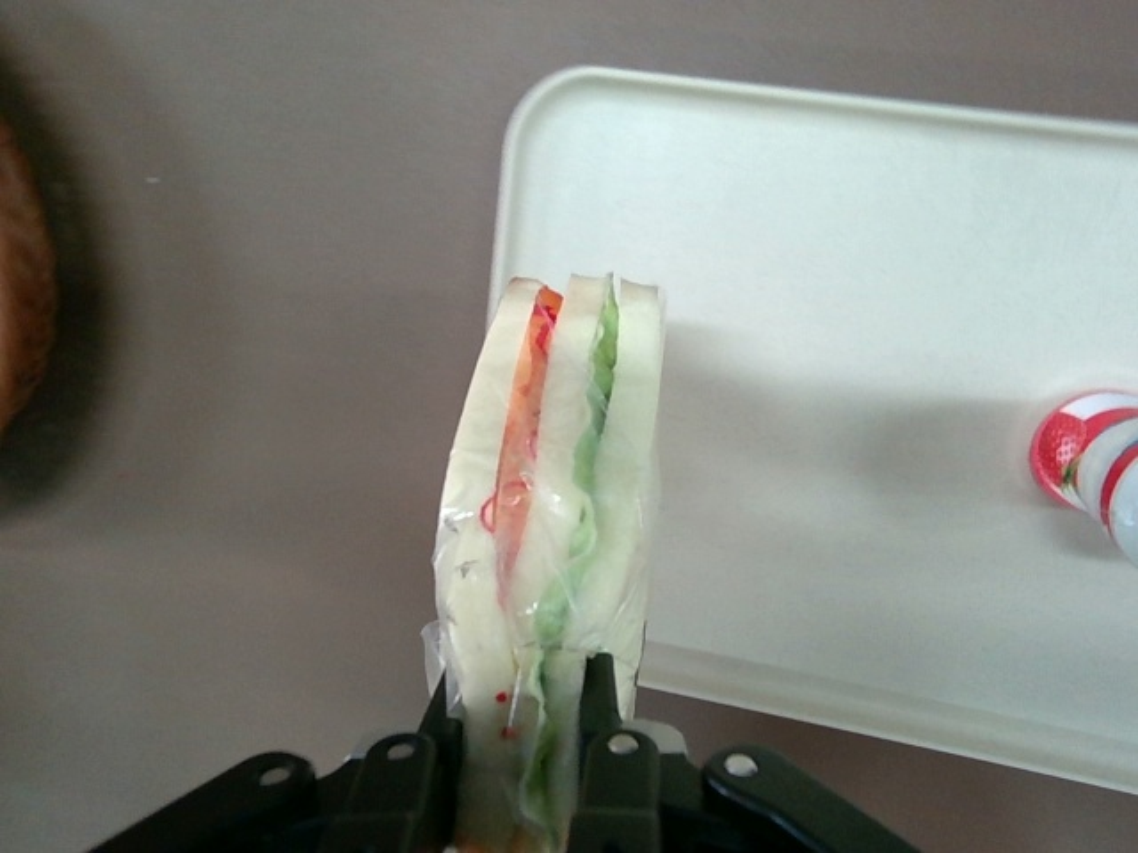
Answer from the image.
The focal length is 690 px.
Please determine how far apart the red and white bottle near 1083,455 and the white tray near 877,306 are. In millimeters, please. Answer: My estimate is 90mm.
